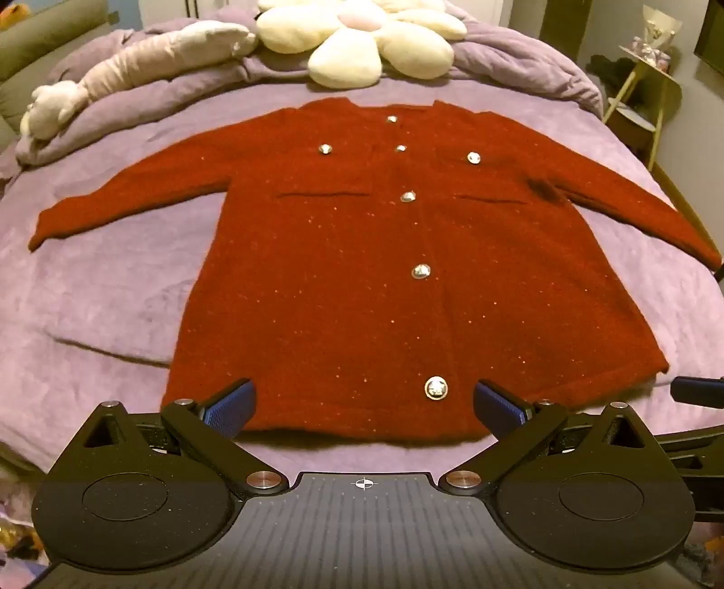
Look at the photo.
the spot at pixel (133, 240) → the spot at pixel (165, 423) length (cm) = 39.1
d_depth(the spot at pixel (442, 61), the spot at pixel (165, 423)) (cm) = 53.5
the spot at pixel (222, 155) depth (from camera) (cm) = 44.9
